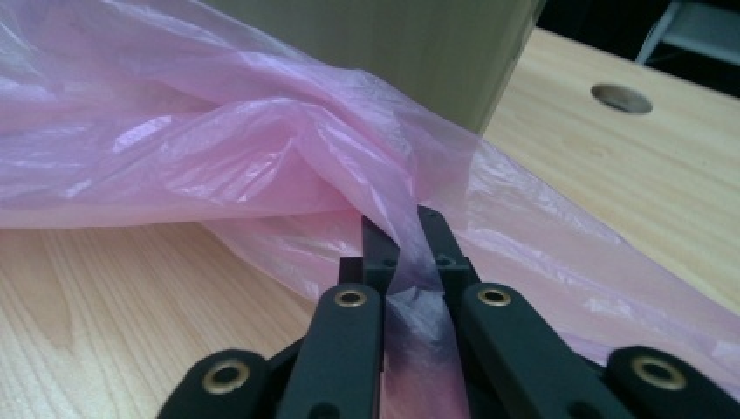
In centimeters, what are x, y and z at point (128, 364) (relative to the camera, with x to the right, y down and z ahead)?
(-9.2, 5.9, 14.4)

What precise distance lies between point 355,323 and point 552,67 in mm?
369

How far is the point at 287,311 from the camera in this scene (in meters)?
0.164

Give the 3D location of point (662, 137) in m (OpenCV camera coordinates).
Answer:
(0.220, -0.054, 0.283)

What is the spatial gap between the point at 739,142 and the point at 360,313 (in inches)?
14.35

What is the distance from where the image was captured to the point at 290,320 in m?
0.161

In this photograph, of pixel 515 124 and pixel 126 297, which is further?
pixel 515 124

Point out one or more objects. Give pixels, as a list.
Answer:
- bucket wall (411,44)
- pink bag (262,149)

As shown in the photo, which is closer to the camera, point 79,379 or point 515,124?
point 79,379

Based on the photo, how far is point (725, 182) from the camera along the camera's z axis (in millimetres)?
250

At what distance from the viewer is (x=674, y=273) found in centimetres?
19.3

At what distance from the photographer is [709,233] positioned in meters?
0.216

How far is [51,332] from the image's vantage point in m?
0.150

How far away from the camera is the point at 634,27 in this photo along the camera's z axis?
62.75 inches

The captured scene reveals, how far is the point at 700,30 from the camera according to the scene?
1415 millimetres

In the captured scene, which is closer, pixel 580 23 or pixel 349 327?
pixel 349 327

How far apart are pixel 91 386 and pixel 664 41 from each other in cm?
199.1
